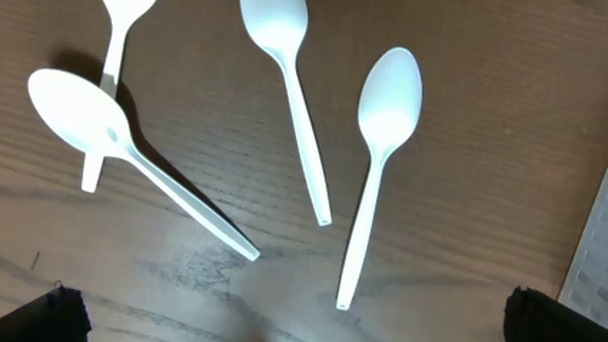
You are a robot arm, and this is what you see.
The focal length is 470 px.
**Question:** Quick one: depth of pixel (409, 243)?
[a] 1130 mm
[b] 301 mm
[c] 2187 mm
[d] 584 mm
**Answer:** [b] 301 mm

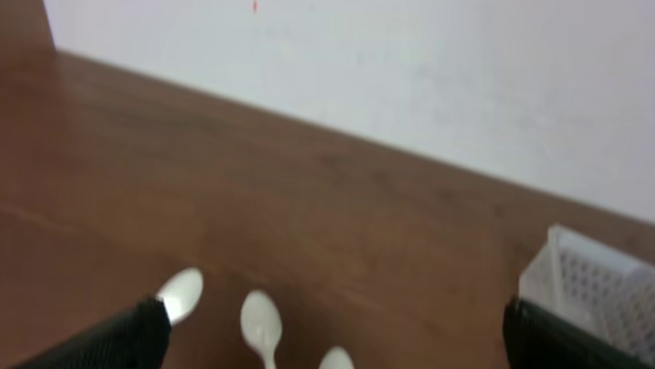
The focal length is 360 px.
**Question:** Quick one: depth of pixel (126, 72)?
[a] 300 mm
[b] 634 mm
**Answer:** [b] 634 mm

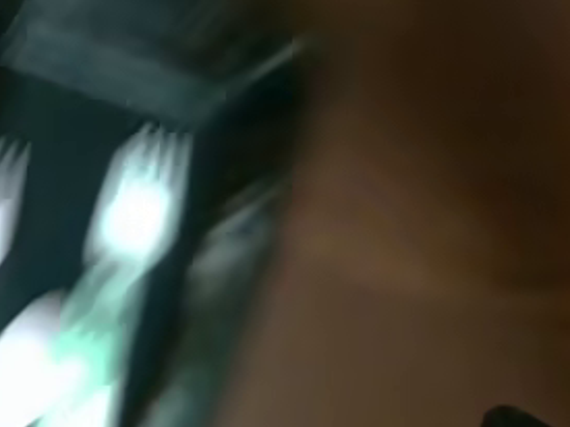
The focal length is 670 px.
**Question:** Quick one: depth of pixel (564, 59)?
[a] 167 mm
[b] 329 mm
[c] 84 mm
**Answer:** [b] 329 mm

